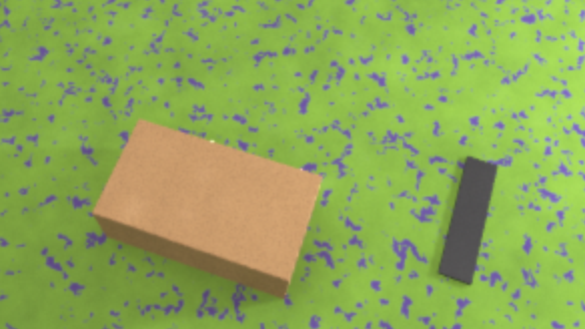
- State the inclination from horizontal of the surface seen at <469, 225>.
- 0 degrees
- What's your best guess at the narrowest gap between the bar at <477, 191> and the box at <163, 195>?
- 12 cm
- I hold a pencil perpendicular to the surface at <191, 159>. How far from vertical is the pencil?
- 0 degrees
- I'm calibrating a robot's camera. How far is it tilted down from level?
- 64 degrees
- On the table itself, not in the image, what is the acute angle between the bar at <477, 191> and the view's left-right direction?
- 71 degrees
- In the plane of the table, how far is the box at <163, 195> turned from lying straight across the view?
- 17 degrees
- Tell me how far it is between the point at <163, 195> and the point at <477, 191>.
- 29 cm
